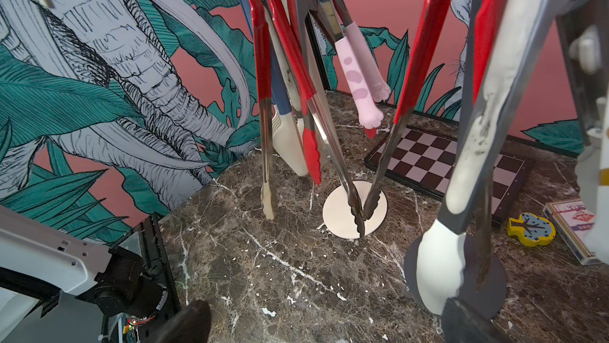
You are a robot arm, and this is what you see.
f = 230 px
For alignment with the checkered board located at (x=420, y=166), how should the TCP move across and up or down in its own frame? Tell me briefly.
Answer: It's 202 mm to the right and 110 mm down.
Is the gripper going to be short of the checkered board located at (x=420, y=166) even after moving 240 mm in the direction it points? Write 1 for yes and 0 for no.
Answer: 1
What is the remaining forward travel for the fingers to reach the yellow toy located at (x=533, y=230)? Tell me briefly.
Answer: The yellow toy located at (x=533, y=230) is 227 mm ahead.
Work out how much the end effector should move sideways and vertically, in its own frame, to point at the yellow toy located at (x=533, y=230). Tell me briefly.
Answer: Shift 324 mm to the right and 139 mm down.
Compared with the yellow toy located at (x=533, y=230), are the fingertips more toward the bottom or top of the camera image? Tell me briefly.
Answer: The fingertips are nearer the bottom of the camera image than the yellow toy located at (x=533, y=230).
